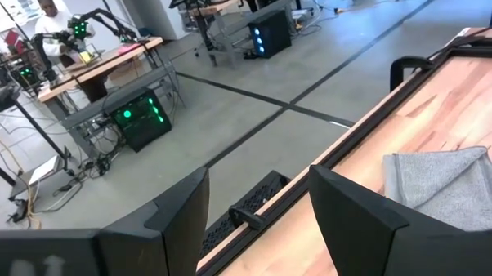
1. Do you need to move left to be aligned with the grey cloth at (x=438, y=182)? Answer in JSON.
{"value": false}
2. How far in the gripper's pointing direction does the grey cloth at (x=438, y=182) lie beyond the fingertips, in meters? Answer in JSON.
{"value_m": 0.263}
